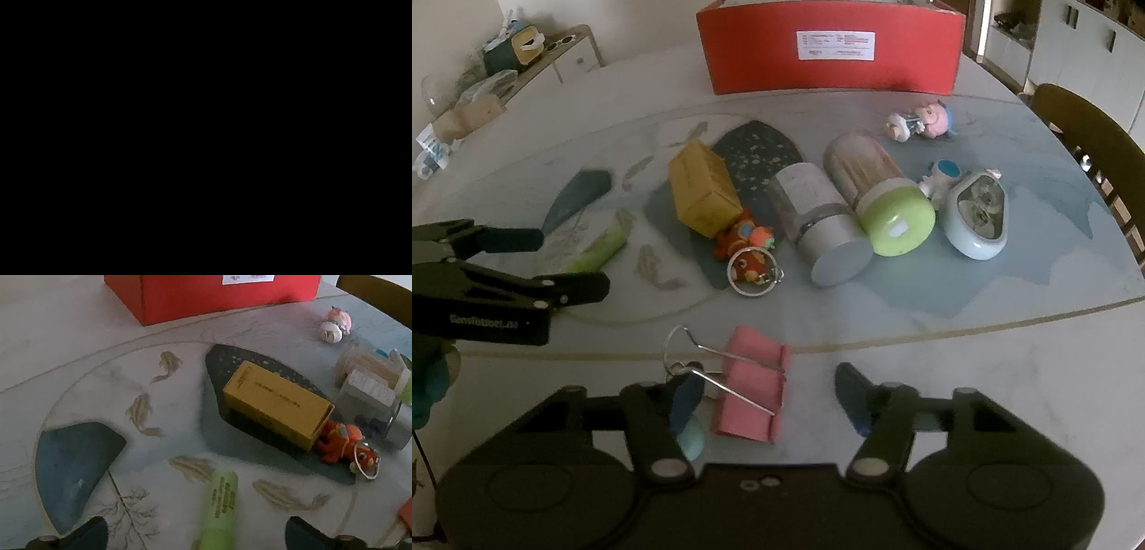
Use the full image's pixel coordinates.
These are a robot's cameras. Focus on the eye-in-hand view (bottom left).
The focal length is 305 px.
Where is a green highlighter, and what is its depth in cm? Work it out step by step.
Location: (216, 534)
Opposite edges: (199, 536), (234, 541)
Size in pixels = √((234 − 199)² + (541 − 536)²) = 35 px
Real size ≈ 1.9 cm
Distance = focal length × real size / size in pixels = 305 × 1.9 / 35 = 16.6 cm
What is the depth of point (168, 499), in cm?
18.3
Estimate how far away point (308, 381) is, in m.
0.27
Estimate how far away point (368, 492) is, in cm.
18.8
